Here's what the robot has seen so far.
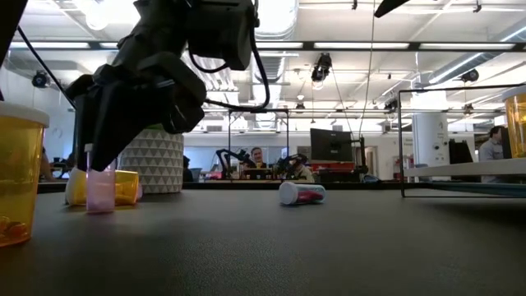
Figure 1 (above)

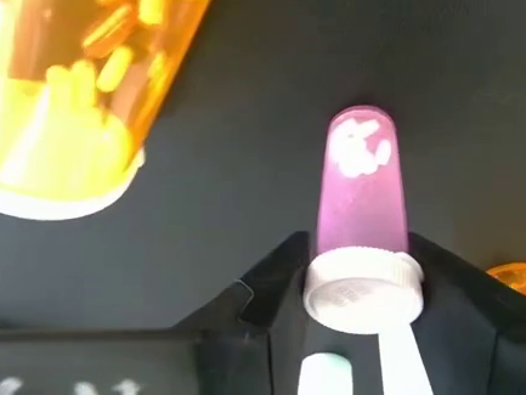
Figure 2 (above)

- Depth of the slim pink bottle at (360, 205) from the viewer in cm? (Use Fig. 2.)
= 9.4
